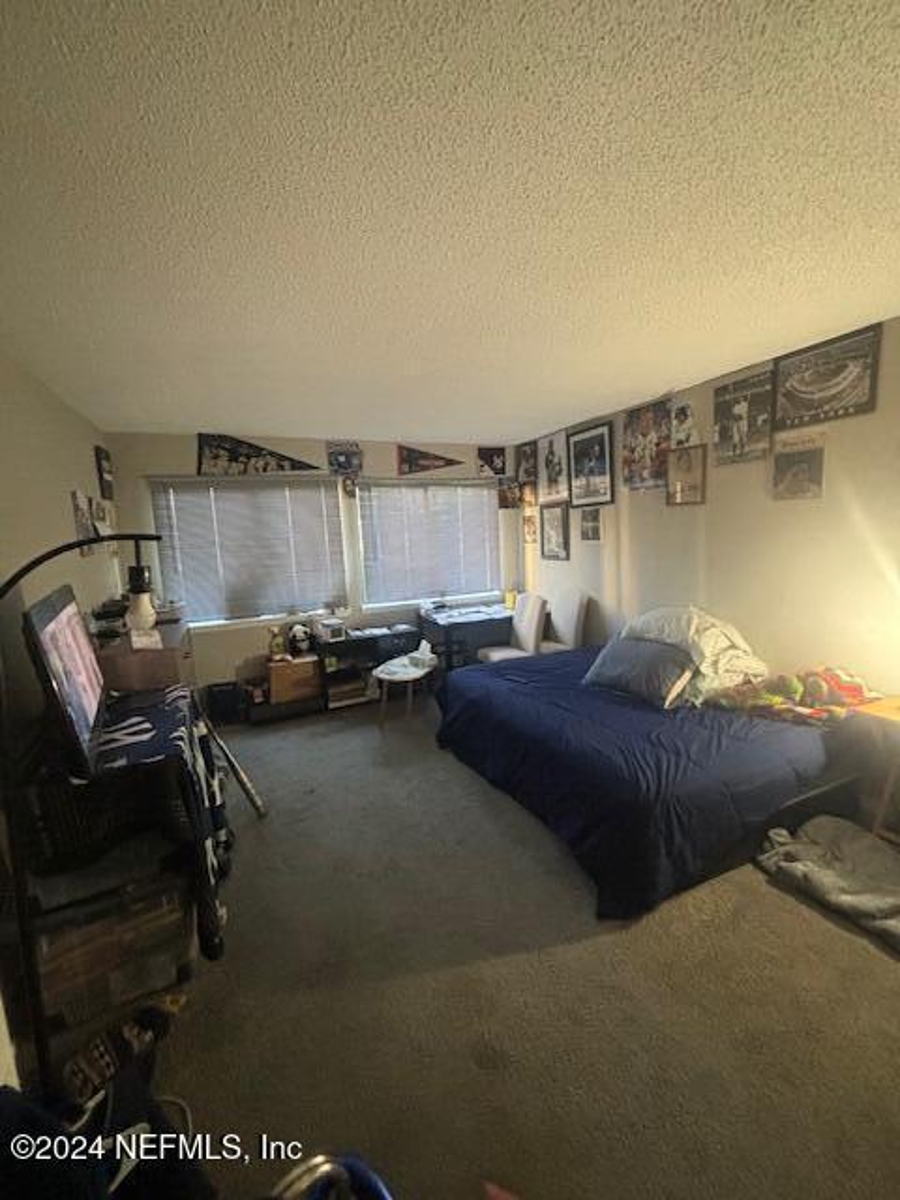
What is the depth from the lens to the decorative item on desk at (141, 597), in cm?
209.0
